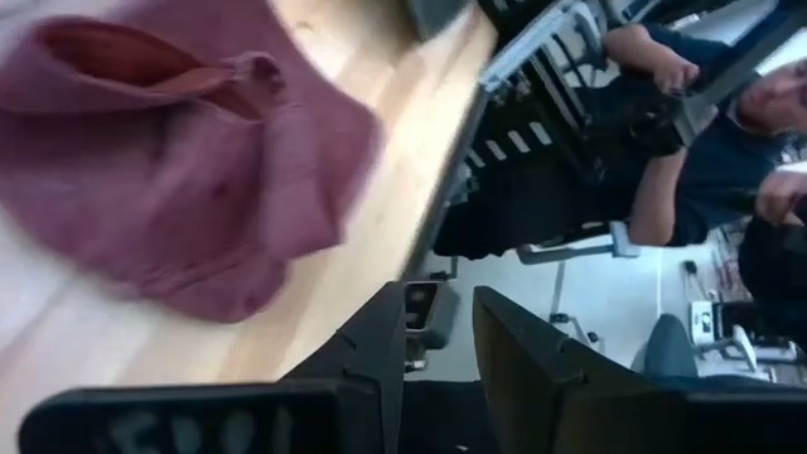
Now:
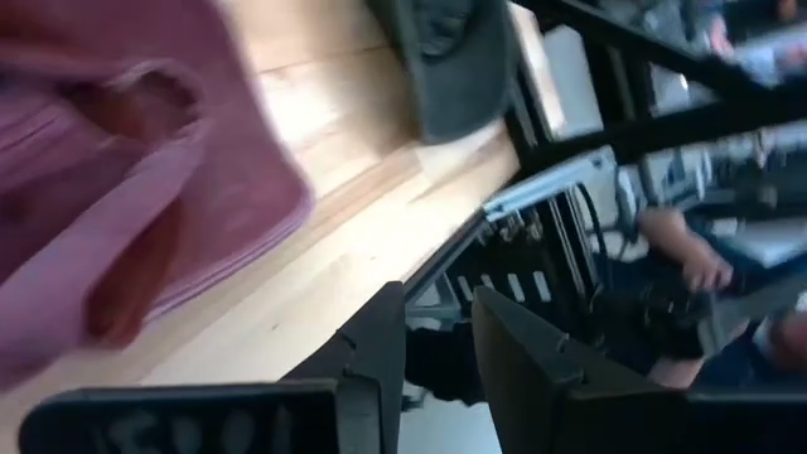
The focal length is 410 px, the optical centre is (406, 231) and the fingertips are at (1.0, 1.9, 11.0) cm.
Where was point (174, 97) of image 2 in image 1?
[257, 72]
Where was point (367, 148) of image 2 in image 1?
[383, 62]
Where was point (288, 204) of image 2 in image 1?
[364, 129]
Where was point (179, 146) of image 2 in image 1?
[292, 109]
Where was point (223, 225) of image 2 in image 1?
[334, 155]
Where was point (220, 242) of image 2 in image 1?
[340, 167]
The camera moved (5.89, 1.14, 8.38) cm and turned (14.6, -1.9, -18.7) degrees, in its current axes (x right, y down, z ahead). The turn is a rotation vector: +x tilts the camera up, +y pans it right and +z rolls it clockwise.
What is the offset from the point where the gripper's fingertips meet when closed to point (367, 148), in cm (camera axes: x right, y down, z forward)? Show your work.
In image 1: (383, 62)
Lens distortion: small
Without the rotation = (383, 62) rotated by (-14.6, 1.9, 18.7) degrees = (433, 177)
Parallax in x = 433 - 367 = 66 px
Pixels from centre = 433 - 406 = 27 px
Depth = (focal length * move right - pixels from centre * move ahead) / parallax = (410 * 5.89 - 27 * 8.38) / 66 = (2414.9 - 226.26) / 66 = 2188.64 / 66 = 33.2 cm
Right of the camera = (x - centre x) * depth / focal length = (367 - 406) * 33.2 / 410 = -3.2 cm
Down from the camera = (y - centre y) * depth / focal length = (148 - 231) * 33.2 / 410 = -6.7 cm
Offset = (right, down, depth) - fingertips = (-3.2, -6.7, 33.2) - (1.0, 1.9, 11.0) = (-4.2, -8.6, 22.2) cm
Is that point where the fingertips would close? no
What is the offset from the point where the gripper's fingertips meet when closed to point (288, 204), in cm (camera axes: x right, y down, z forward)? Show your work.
In image 1: (364, 129)
Lens distortion: small
Without the rotation = (364, 129) rotated by (-14.6, 1.9, 18.7) degrees = (396, 228)
Parallax in x = 396 - 288 = 108 px
Pixels from centre = 396 - 406 = -10 px
Depth = (focal length * move right - pixels from centre * move ahead) / parallax = (410 * 5.89 - (-10) * 8.38) / 108 = (2414.9 - (-83.8)) / 108 = 2498.7 / 108 = 23.1 cm
Right of the camera = (x - centre x) * depth / focal length = (288 - 406) * 23.1 / 410 = -6.6 cm
Down from the camera = (y - centre y) * depth / focal length = (204 - 231) * 23.1 / 410 = -1.5 cm
Offset = (right, down, depth) - fingertips = (-6.6, -1.5, 23.1) - (1.0, 1.9, 11.0) = (-7.6, -3.4, 12.1) cm
Is that point where the fingertips would close? no
